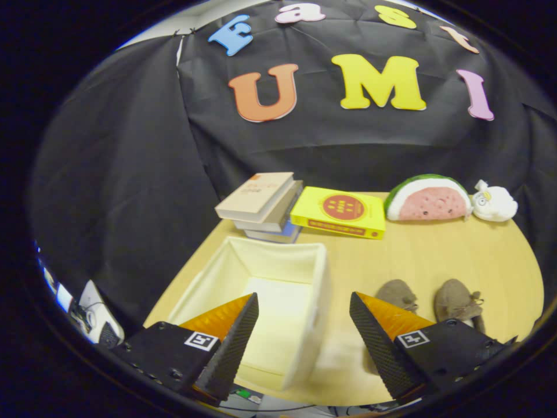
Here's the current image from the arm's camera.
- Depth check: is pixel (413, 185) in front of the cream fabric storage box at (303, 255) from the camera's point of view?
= no
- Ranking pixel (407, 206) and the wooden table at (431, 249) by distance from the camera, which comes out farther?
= pixel (407, 206)
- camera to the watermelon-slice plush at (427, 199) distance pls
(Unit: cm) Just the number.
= 40.9
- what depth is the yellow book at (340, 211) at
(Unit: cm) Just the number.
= 51.6
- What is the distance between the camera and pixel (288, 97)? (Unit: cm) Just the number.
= 68.1
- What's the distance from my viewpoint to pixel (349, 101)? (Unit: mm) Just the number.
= 603
